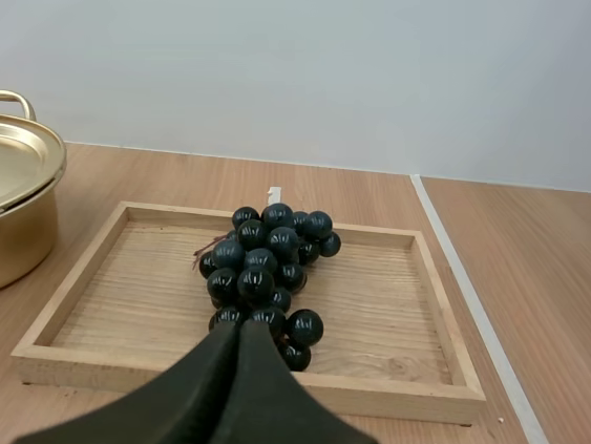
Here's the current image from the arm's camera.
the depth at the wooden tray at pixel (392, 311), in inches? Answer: 11.5
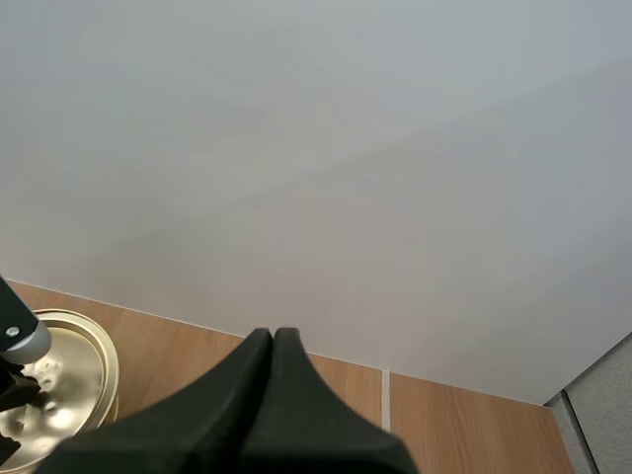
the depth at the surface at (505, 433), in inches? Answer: 21.6
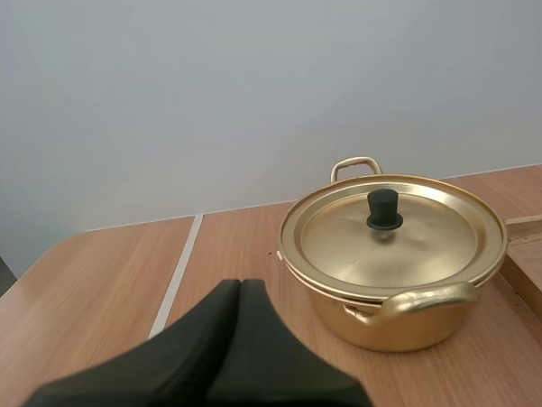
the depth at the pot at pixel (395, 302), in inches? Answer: 7.4
